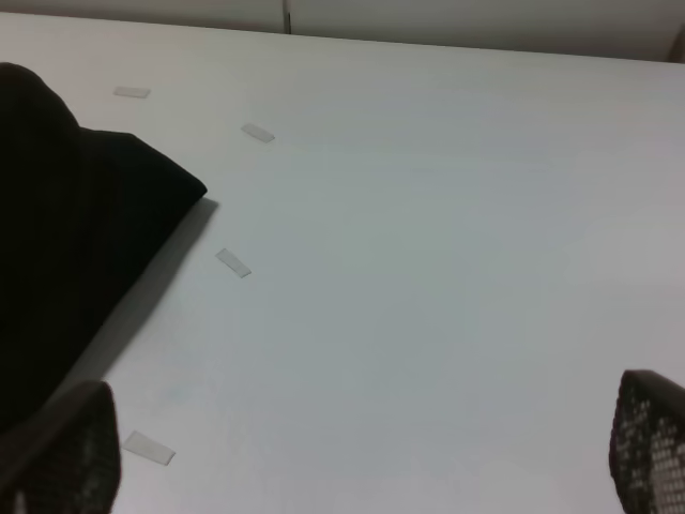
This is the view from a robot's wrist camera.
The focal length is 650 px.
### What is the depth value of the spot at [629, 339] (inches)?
16.9

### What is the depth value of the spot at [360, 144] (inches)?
22.4

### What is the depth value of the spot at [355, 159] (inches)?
21.8

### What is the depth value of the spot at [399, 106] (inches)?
24.0

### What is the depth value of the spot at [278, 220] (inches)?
19.7

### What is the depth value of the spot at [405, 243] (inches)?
19.1

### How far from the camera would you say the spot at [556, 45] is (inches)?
27.6

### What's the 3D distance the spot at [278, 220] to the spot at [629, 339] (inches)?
10.3

